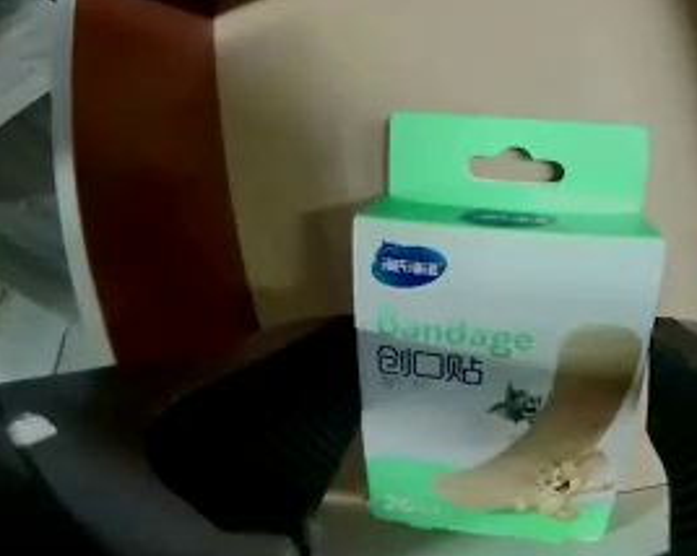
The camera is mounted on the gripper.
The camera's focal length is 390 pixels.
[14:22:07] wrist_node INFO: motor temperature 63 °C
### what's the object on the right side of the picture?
a green and white box of bandages

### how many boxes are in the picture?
one

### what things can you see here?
a bandage box, black gripper fingers, a pale surface

### whats closer to the camera the spot at <599, 489> or the spot at <349, 102>
the spot at <599, 489>

### Out of the spot at <287, 22> and the spot at <425, 253>, which one is the farther away?
the spot at <287, 22>

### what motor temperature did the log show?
the log showed a motor temperature of 63 °C.

### Is the spot at <495, 484> more remote from the camera than the point seen at <446, 76>?
yes

